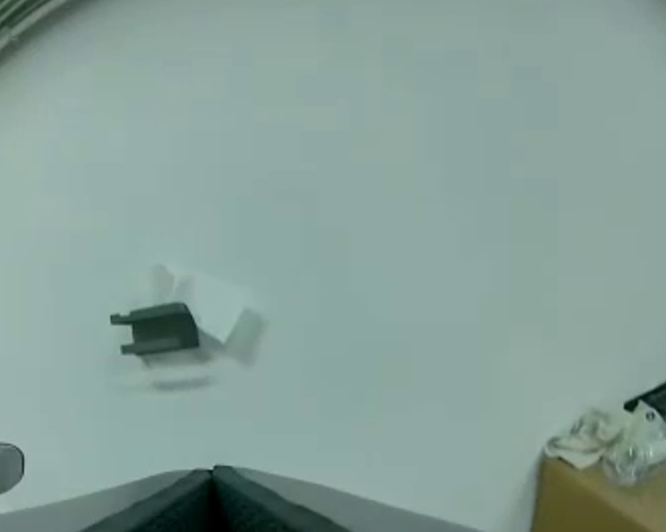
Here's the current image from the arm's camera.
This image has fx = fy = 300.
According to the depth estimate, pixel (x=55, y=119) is 724 millimetres from the camera.
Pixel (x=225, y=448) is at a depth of 570 millimetres.
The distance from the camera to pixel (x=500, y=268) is 692 millimetres.
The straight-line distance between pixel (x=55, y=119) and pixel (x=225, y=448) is 1183 millimetres.
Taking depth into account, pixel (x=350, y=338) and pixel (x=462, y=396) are 272 millimetres apart.
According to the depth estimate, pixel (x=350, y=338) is 641 millimetres from the camera.
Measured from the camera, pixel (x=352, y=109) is 751 millimetres away.
